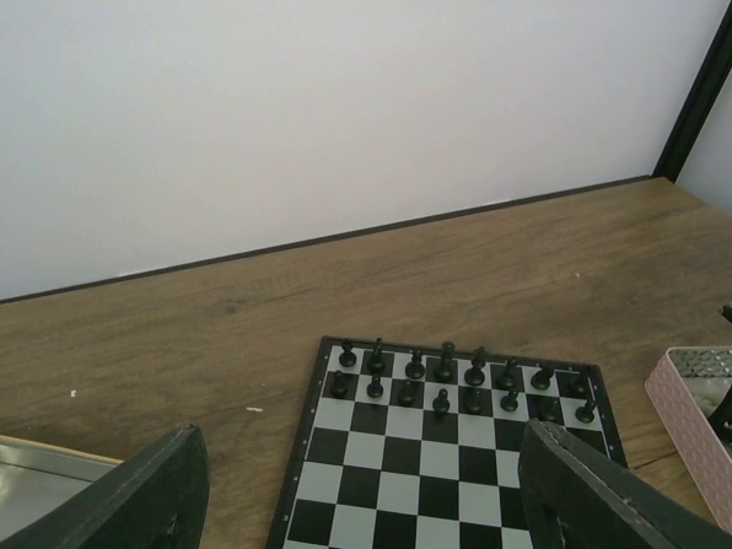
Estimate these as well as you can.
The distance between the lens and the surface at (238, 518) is 37.7 centimetres.
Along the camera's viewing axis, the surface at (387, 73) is 58.1 centimetres out.
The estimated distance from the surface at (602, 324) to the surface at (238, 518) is 42.8 centimetres.
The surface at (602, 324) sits 54.5 centimetres from the camera.
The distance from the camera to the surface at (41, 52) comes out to 45.2 centimetres.
